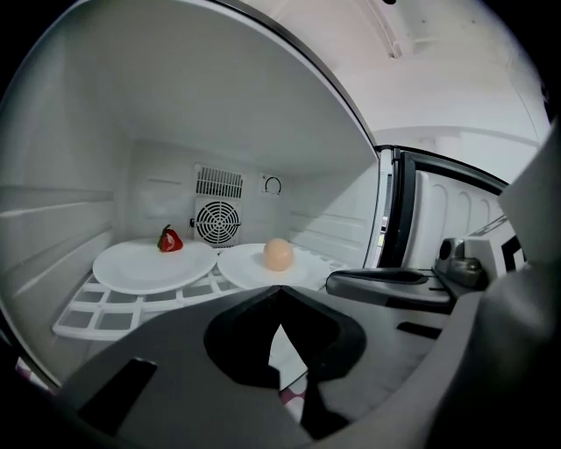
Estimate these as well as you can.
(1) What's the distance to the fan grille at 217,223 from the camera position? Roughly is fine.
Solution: 9 inches.
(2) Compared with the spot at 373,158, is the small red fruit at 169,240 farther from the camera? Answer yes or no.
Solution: No.
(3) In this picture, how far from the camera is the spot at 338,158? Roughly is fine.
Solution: 8 inches.
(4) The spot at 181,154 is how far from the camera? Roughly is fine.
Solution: 7 inches.
